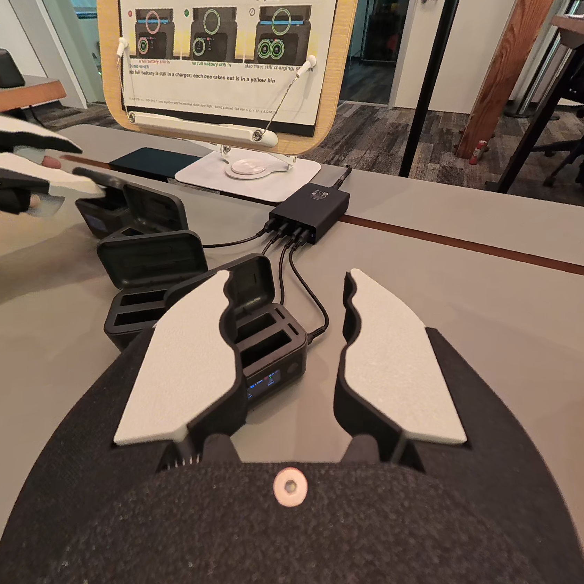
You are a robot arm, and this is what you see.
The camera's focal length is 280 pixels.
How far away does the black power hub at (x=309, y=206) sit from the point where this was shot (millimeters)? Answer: The black power hub at (x=309, y=206) sits about 363 mm away.
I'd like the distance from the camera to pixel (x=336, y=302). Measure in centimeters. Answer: It's about 28 cm away.
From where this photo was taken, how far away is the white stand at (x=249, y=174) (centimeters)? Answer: About 47 cm.
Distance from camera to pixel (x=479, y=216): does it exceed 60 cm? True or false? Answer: False.
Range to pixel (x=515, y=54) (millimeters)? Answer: The camera is 1749 mm from pixel (x=515, y=54).
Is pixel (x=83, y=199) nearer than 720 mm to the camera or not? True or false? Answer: True.
